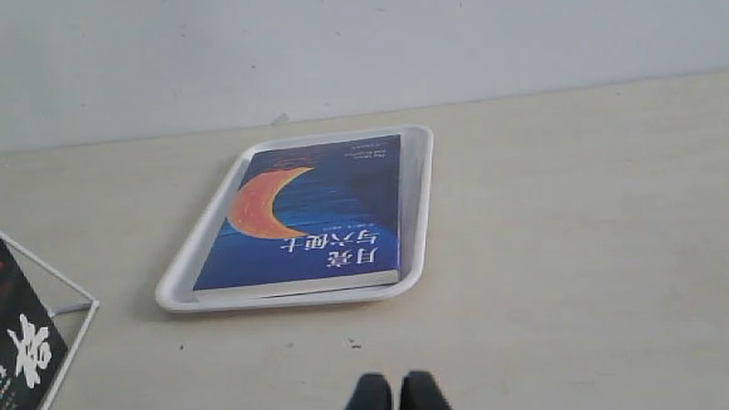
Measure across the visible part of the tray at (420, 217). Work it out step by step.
Physical size ~ 19.5 cm
Opposite edges: (193, 227), (428, 210)
Size in the image = sqrt((428 - 193)**2 + (227 - 210)**2) = 236 px
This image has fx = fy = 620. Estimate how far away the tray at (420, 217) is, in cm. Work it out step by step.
Depth = focal length * physical size / size in the image = 620 * 19.5 / 236 = 51.2 cm
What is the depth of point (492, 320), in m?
0.381
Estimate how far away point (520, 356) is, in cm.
35.3
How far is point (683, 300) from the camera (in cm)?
37.0
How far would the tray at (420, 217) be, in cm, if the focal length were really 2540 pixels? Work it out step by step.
Depth = focal length * physical size / size in the image = 2540 * 19.5 / 236 = 209.9 cm
